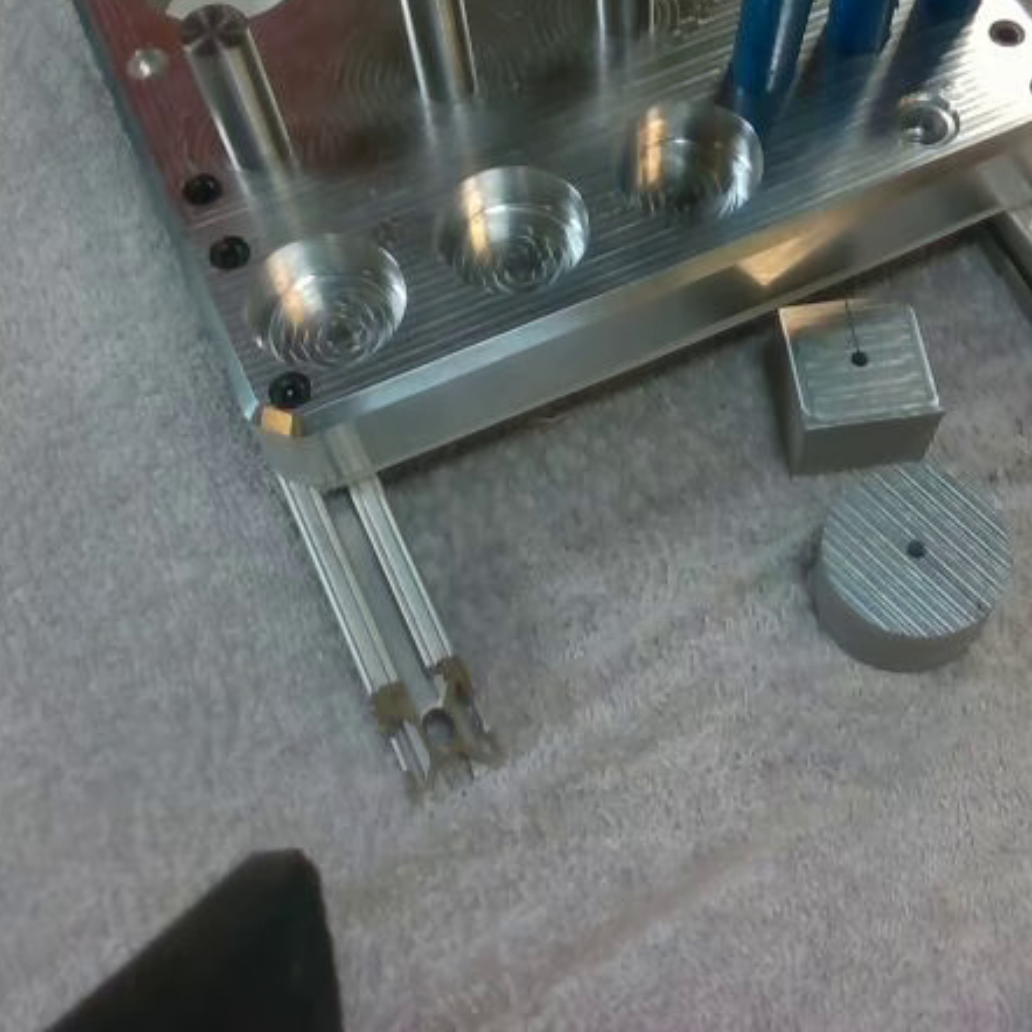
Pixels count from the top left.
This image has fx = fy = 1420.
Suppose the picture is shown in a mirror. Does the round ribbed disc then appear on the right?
No.

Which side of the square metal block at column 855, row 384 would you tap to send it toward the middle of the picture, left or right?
Right.

